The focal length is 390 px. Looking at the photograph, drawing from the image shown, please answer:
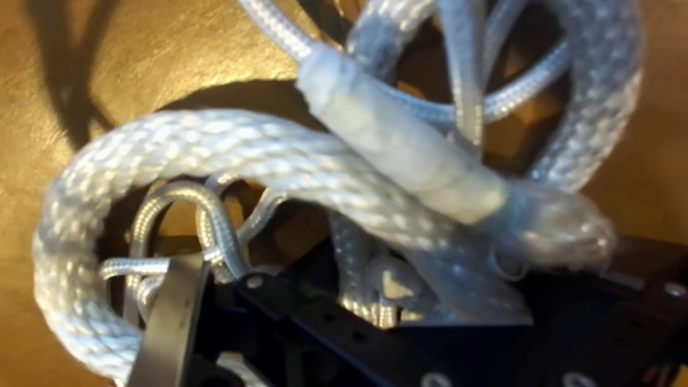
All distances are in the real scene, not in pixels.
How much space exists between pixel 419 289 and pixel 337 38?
0.080 m

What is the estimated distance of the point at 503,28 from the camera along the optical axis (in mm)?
110

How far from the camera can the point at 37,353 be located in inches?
7.31

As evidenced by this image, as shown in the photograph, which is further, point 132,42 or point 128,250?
point 128,250

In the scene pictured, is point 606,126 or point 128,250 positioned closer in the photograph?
point 606,126

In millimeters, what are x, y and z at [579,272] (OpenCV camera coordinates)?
(64, 21, 108)

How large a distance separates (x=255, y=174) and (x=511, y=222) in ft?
0.231

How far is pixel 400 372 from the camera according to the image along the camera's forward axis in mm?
74

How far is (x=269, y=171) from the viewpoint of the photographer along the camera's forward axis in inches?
4.27

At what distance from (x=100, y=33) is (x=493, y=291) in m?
0.140

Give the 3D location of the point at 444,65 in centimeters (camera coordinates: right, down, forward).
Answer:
(3.0, -3.9, 11.8)

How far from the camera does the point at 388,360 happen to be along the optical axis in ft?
0.254

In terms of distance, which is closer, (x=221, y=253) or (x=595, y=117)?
(x=595, y=117)

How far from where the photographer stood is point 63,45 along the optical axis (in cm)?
12.6

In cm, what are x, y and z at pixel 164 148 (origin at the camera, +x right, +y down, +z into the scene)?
(-5.2, -1.4, 11.4)

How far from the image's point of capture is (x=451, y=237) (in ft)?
0.355

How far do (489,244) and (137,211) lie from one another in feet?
0.388

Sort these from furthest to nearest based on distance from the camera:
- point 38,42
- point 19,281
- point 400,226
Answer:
point 19,281, point 38,42, point 400,226

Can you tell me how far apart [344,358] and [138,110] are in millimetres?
105

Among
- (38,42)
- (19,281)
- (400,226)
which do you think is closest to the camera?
(400,226)

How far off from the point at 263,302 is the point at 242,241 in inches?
1.66

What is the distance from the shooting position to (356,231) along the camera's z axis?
0.121m

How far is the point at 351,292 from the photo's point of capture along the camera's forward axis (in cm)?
12.3
